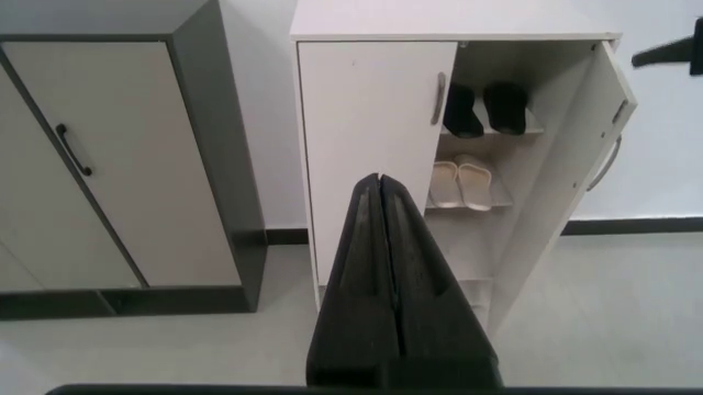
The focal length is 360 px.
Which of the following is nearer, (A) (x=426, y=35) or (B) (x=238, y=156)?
(A) (x=426, y=35)

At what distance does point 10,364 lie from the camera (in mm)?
863

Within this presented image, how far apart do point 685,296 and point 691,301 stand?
0.63 inches

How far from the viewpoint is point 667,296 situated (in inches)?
41.49

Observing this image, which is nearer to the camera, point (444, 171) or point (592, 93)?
point (592, 93)

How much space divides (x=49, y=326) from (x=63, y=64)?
77.7 cm

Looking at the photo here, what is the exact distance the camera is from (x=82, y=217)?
0.73 metres

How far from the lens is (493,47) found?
0.78 m

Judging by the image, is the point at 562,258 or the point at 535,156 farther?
the point at 562,258

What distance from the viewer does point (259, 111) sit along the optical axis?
88.5 cm

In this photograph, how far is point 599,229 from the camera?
1.22 metres

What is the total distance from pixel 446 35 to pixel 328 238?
480 millimetres

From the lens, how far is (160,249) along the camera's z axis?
0.80 meters

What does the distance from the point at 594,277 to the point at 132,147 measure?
1.29m

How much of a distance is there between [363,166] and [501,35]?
31.8 cm

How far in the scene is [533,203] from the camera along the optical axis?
758 mm

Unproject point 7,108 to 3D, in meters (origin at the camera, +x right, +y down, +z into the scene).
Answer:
(-0.560, -0.154, 0.570)

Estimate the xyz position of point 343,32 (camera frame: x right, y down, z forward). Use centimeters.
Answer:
(-1.3, -27.0, 56.1)

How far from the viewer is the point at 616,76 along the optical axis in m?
0.55

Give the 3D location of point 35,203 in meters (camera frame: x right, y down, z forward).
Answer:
(-0.629, 0.003, 0.698)

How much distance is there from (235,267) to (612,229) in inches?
49.07
